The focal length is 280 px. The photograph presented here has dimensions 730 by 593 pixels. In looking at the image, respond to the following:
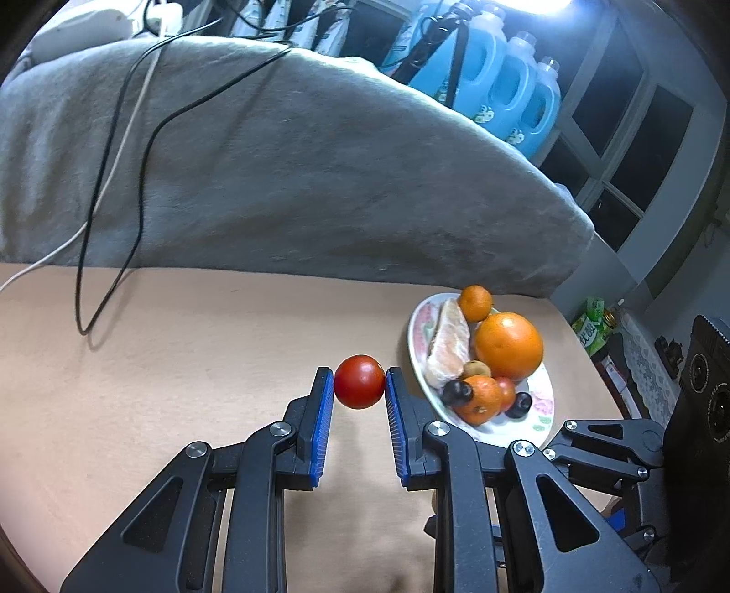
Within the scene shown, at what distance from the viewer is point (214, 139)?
144mm

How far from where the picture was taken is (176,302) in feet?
0.610

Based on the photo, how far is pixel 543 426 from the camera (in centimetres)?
20.2

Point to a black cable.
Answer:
(88,229)

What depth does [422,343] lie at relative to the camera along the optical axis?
0.763 ft

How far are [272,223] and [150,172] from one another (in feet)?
0.353

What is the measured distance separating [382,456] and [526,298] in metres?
0.387

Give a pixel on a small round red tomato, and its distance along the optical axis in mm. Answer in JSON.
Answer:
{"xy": [359, 381], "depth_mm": 119}

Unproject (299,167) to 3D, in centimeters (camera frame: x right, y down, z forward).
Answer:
(-4.3, -9.6, 18.0)

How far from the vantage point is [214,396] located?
156mm

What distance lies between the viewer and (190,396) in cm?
14.8

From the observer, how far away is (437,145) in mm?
191

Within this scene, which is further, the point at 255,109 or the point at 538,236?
the point at 538,236

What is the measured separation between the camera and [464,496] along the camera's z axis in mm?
52

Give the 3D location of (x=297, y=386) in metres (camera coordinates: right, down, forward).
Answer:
(-0.043, 0.058, 0.185)

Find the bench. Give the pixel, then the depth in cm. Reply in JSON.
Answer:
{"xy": [160, 365], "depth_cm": 15.0}

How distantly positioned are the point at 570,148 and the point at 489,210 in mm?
1490

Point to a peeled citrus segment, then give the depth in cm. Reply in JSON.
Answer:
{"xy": [450, 345], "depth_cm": 23.2}

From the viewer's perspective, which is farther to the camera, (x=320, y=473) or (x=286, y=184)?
(x=286, y=184)

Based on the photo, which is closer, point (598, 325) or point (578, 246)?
point (578, 246)

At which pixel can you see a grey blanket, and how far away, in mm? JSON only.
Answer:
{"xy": [297, 183], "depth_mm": 189}

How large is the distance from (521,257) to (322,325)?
0.936 ft

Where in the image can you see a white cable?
(117,158)
